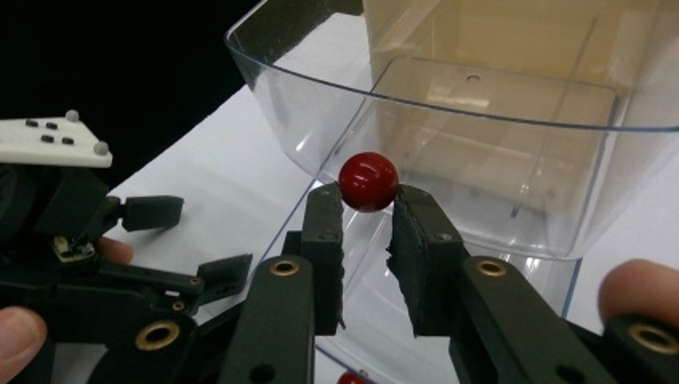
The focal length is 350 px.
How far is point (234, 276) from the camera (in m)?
0.208
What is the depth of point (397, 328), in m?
0.194
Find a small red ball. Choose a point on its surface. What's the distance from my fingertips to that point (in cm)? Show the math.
Where the fingertips would meet: pixel (366, 212), depth ≈ 11.2 cm
Small red ball: pixel (369, 183), depth ≈ 10.1 cm
Ahead = object depth - fingertip depth = 10.1 - 11.2 = -1.1 cm
Right of the fingertips ≈ 0.0 cm
Down from the fingertips ≈ -0.9 cm
Straight-line distance = √(ahead² + right² + down²) = √((-1.1)² + 0.0² + (-0.9)²) = 1.4 cm
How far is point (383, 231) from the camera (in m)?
0.236
